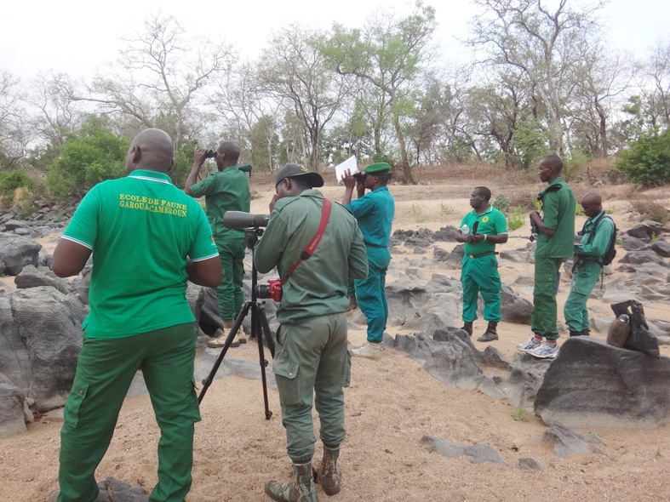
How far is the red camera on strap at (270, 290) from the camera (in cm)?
235.2
